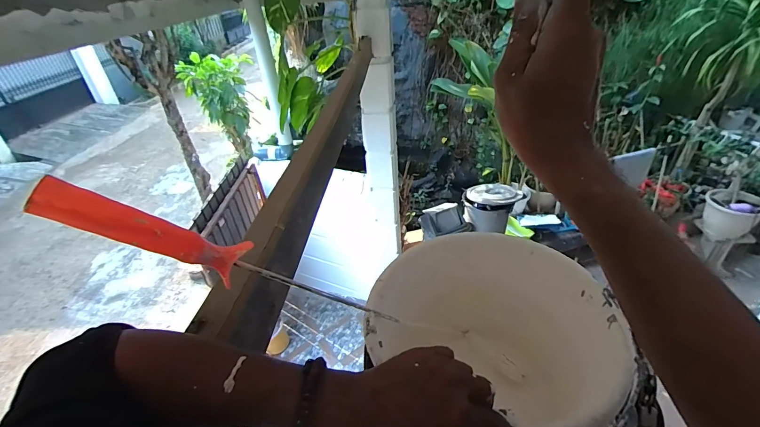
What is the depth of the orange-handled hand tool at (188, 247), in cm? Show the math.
Edges: (28, 198), (398, 320)
Physical size parallel to the image plane ≈ 38.9 cm
Size in the image = √((398 - 28)² + (320 - 198)²) = 390 px
Focal length ≈ 350 px
Distance = focal length × physical size / size in the image = 350 × 38.9 / 390 = 34.9 cm
